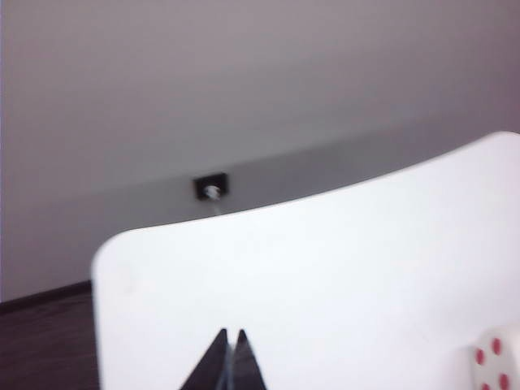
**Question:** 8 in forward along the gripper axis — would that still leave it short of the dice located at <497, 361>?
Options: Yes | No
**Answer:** No

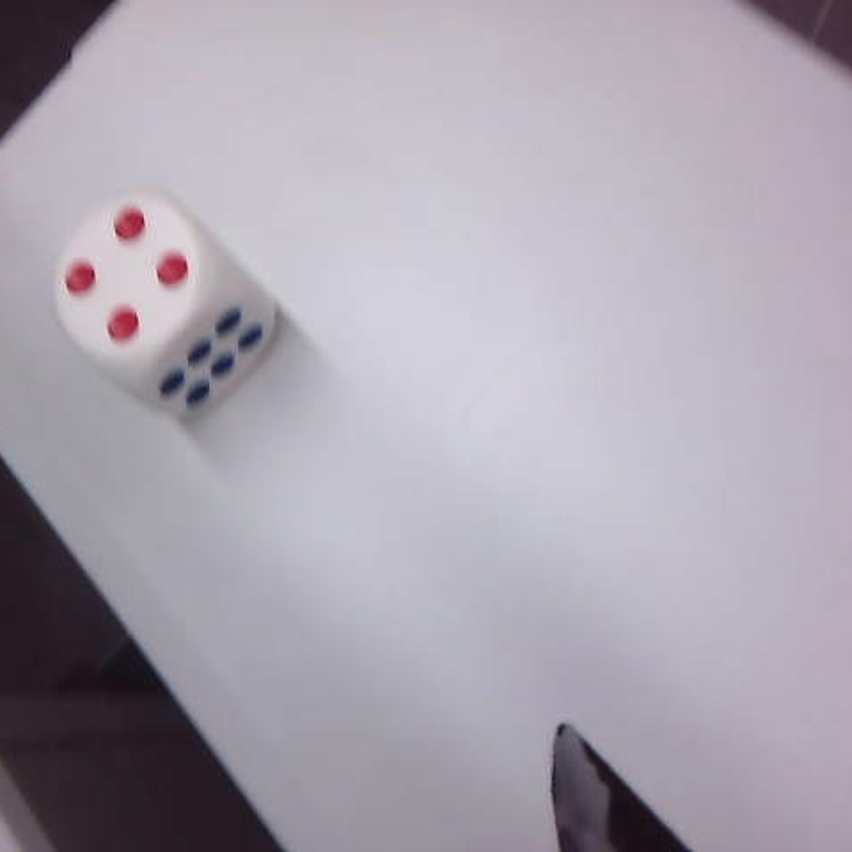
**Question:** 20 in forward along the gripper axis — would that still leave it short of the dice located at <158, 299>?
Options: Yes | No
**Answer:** No

